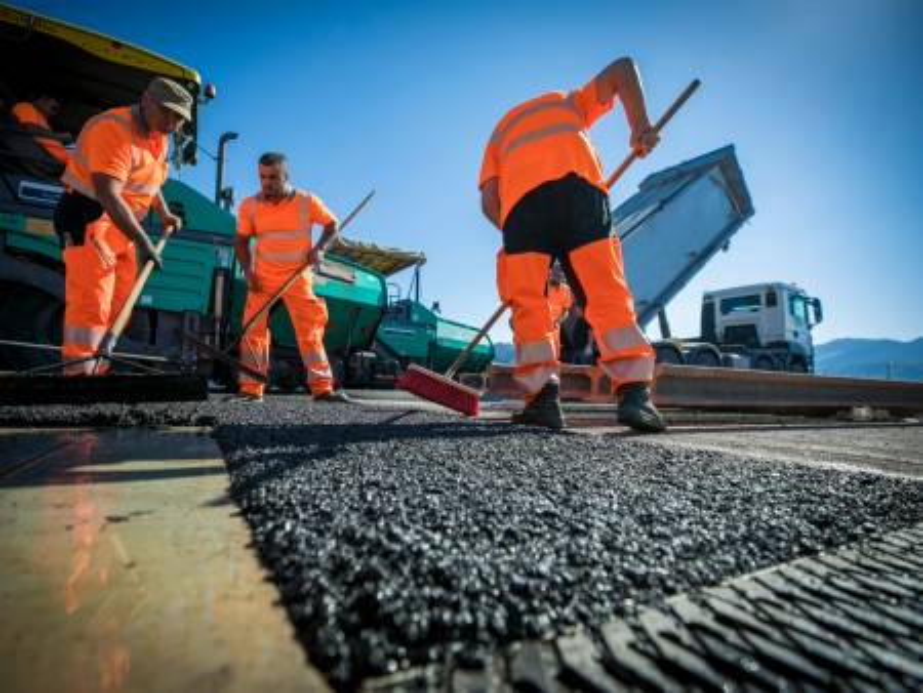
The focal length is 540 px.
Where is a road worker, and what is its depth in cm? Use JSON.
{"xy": [571, 234], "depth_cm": 206.1}
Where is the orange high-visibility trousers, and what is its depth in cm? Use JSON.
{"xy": [597, 312], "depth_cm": 199.6}
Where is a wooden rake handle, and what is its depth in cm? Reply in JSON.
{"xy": [290, 279], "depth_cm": 293.8}
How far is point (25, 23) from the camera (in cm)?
302.4
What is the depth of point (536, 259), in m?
2.10
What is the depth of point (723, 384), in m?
3.43
